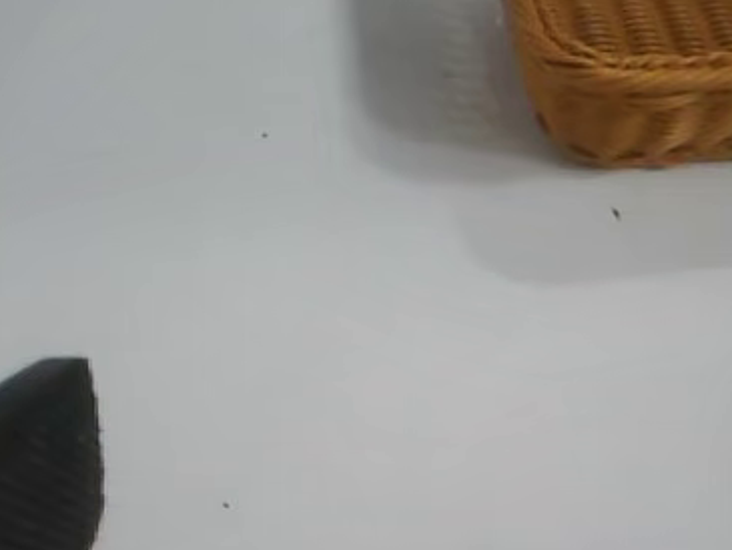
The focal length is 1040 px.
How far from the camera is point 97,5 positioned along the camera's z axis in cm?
52.8

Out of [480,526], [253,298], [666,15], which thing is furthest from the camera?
[666,15]

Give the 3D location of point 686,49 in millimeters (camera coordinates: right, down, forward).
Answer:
(158, -111, 497)

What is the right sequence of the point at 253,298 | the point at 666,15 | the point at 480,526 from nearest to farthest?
the point at 480,526 → the point at 253,298 → the point at 666,15

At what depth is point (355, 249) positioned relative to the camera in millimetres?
441

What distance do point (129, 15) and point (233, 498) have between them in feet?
0.869

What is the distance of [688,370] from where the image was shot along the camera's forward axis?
40.9 centimetres

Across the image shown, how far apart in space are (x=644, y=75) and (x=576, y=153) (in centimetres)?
8.3

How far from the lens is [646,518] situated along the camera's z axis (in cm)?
37.7

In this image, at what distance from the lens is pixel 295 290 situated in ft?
1.410

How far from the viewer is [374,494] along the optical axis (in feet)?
1.251

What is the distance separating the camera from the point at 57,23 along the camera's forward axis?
1.704 ft

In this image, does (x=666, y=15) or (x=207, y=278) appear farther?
(x=666, y=15)

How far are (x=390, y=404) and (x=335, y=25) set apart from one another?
218 millimetres

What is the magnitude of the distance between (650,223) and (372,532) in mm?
184

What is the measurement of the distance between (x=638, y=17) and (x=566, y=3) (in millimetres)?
37

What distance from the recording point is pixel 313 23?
526 millimetres

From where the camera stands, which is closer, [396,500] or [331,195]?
[396,500]

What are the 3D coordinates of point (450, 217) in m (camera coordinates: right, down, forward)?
(0.037, -0.025, 0.452)

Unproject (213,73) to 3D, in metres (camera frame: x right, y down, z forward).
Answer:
(-0.073, -0.097, 0.501)

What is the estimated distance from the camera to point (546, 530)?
14.71 inches

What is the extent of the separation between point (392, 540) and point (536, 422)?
71 millimetres
